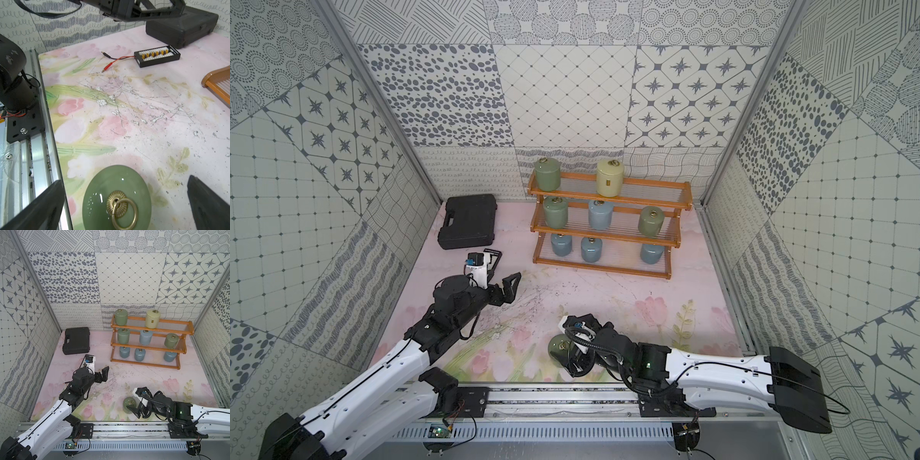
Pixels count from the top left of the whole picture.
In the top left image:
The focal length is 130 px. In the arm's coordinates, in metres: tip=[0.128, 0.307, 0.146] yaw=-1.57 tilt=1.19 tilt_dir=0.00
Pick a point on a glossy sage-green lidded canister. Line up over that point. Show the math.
Glossy sage-green lidded canister: at (116, 197)
Going straight down, the gripper lands at: (125, 198)
Error right in the picture ≈ -0.009 m
Error up in the picture ≈ 0.001 m
Picture right, in the arm's axes = (cos(yaw), sin(yaw)) = (cos(-1.57), sin(-1.57)) = (0.001, -1.000)
Picture up, in the arm's axes = (-sin(yaw), cos(yaw)) = (1.000, 0.001)
Move = error right × picture right + error up × picture up = -0.009 × (0.001, -1.000) + 0.001 × (1.000, 0.001) = (0.001, 0.009) m
Goal = tip + move = (0.128, 0.307) + (0.001, 0.009) = (0.129, 0.316) m
Distance to move = √(0.001² + 0.009²) = 0.009 m
Lined up to begin with (within 0.02 m)? 0.009 < 0.02, so yes
